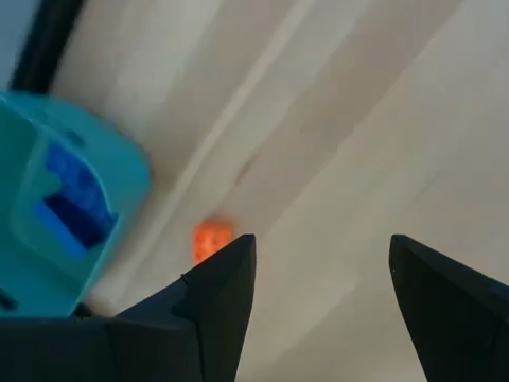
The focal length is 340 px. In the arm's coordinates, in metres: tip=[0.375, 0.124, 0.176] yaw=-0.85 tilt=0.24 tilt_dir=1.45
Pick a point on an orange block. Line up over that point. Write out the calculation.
Orange block: pixel (212, 241)
Where the gripper would land: (337, 180)
Offset right in the picture ≈ -0.108 m
Offset up in the picture ≈ -0.055 m
Picture right, in the arm's axes = (cos(yaw), sin(yaw)) = (cos(-0.85), sin(-0.85)) = (0.660, -0.751)
Picture up, in the arm's axes = (-sin(yaw), cos(yaw)) = (0.751, 0.660)
Move = offset right × picture right + offset up × picture up = -0.108 × (0.660, -0.751) + (-0.055) × (0.751, 0.660) = (-0.113, 0.045) m
Goal = tip + move = (0.375, 0.124) + (-0.113, 0.045) = (0.262, 0.169) m
Distance to move = √((-0.113)² + 0.045²) = 0.122 m
Lined up before the move (within 0.02 m)? 0.122 ≥ 0.02, so no
